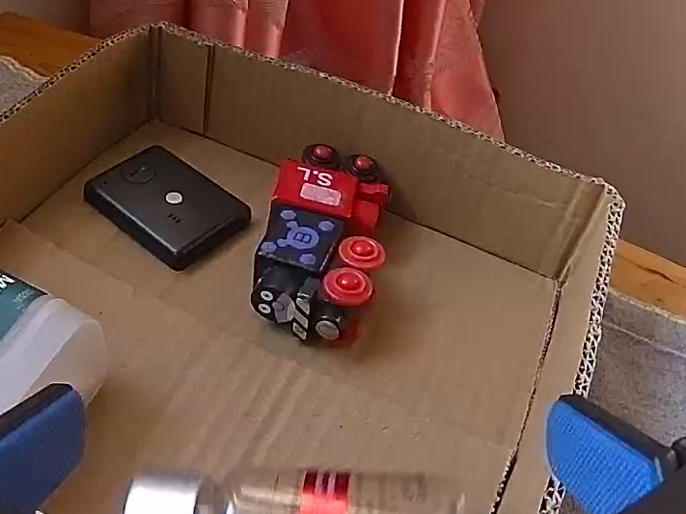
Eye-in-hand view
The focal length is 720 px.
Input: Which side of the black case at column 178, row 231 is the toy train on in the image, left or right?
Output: right
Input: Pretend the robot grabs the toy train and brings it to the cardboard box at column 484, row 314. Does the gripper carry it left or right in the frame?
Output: right
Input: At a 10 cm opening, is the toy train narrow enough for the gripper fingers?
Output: yes
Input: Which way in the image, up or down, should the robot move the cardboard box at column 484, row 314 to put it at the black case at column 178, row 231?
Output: up
